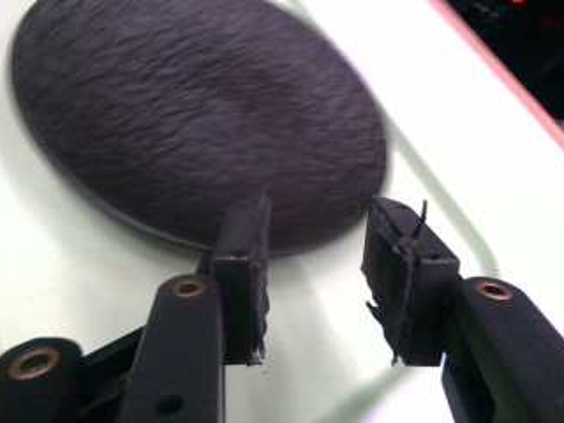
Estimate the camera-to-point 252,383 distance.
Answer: 0.17 m.
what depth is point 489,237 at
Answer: 0.28 m.
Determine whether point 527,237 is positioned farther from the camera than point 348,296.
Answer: Yes.
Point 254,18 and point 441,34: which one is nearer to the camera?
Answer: Point 254,18.
